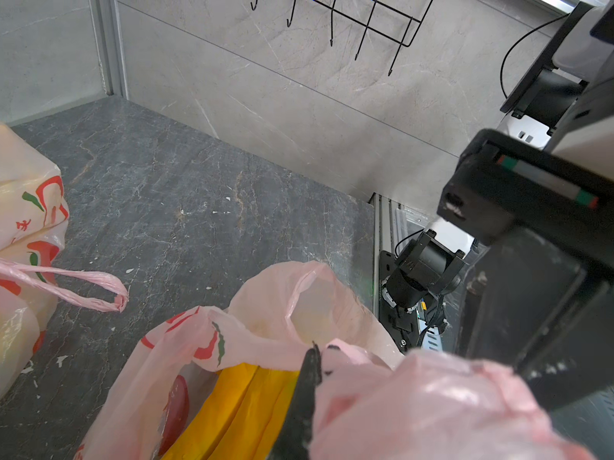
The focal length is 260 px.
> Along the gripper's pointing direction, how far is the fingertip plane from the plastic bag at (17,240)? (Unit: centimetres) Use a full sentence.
The along-axis distance from the fingertips to the plastic bag at (17,240) works out to 14 centimeters.
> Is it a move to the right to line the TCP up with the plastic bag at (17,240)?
no
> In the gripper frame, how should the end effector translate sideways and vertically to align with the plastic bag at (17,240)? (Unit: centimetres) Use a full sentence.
The sideways and vertical offset from the gripper's axis to the plastic bag at (17,240) is 28 centimeters to the left and 4 centimeters down.
